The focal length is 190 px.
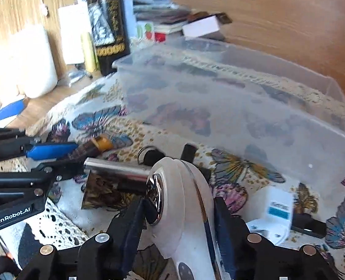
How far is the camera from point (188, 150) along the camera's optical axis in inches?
7.28

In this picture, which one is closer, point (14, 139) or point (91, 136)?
point (14, 139)

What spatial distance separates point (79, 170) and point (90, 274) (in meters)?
0.126

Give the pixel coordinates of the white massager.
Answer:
(184, 216)

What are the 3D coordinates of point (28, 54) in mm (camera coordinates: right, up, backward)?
(-283, 176, -268)

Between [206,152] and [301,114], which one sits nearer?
[301,114]

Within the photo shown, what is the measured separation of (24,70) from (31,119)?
118 millimetres

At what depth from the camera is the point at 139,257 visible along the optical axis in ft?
0.375

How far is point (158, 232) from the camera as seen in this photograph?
3.78 inches

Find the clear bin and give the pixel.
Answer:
(243, 99)

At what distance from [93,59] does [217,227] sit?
0.425m

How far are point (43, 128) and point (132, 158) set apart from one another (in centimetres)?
15.5

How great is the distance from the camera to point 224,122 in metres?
0.165

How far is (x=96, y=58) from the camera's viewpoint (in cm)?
38.6

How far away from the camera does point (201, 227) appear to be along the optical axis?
0.090 m

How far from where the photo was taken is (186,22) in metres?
0.331

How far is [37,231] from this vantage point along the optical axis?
0.391 ft

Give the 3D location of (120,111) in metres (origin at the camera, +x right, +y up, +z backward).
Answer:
(-0.069, 0.039, -0.247)

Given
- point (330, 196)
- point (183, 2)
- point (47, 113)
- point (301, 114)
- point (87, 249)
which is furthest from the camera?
point (183, 2)
